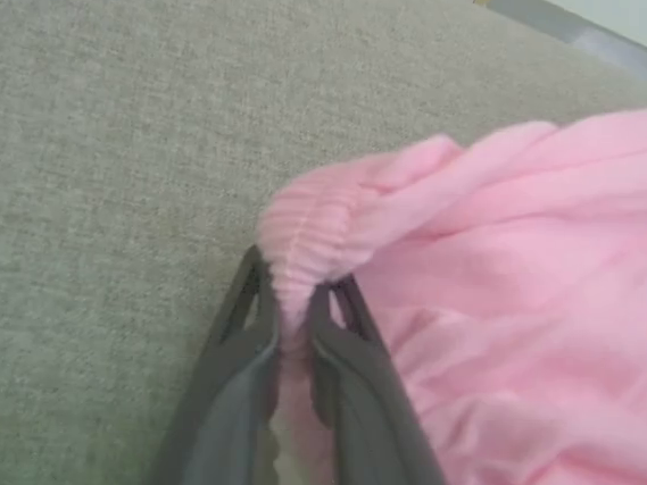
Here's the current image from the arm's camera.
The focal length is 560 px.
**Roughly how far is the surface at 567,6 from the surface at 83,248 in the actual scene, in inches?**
42.7 inches.

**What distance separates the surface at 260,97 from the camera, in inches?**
6.3 inches.

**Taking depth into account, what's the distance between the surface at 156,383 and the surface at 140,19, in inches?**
4.2 inches.

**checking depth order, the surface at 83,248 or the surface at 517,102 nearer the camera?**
The surface at 83,248.

